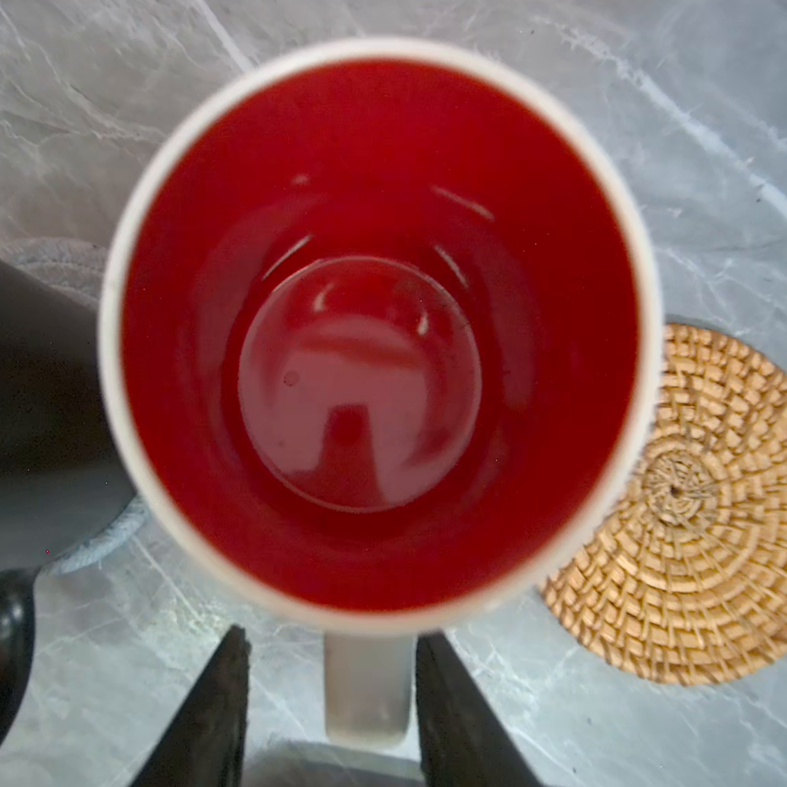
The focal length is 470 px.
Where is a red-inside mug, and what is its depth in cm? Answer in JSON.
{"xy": [388, 389], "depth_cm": 14.0}
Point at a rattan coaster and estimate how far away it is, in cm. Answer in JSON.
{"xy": [698, 585], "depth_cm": 14.8}
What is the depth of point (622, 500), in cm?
15.1
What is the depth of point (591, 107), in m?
0.172
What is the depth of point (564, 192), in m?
0.076
